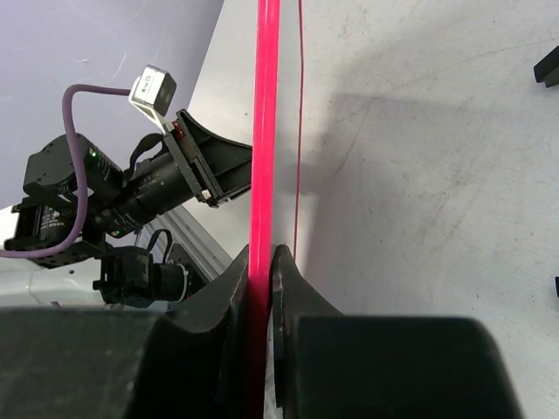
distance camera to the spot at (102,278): 47.9 centimetres
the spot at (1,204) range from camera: 66.6 centimetres
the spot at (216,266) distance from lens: 54.3 centimetres
